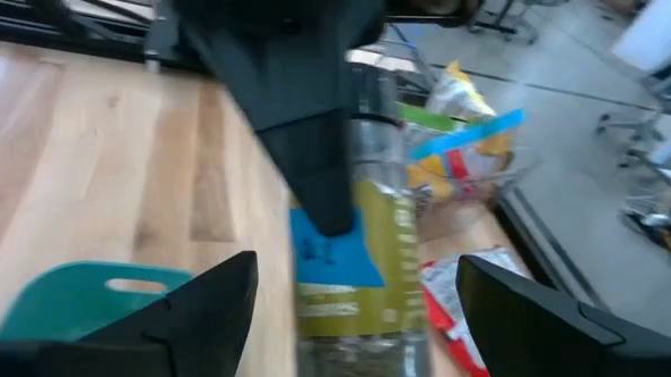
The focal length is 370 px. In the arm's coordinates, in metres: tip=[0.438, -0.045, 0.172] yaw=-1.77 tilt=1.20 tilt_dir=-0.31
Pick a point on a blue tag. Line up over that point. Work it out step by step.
Blue tag: at (333, 262)
Spot straight below the gripper: (359, 268)
Offset right in the image ≈ -0.007 m
Offset up in the image ≈ 0.001 m
Image right, in the arm's axes = (cos(yaw), sin(yaw)) = (cos(-1.77), sin(-1.77)) = (-0.198, -0.980)
Image up, in the arm's axes = (-sin(yaw), cos(yaw)) = (0.980, -0.198)
Move = offset right * image right + offset up * image up = -0.007 * (-0.198, -0.980) + 0.001 * (0.980, -0.198) = (0.002, 0.007) m
Target = tip + move = (0.438, -0.045) + (0.002, 0.007) = (0.440, -0.038) m
Length of the move = sqrt(0.002^2 + 0.007^2) = 0.007 m
Lined up to begin with (within 0.02 m)? 0.007 < 0.02, so yes
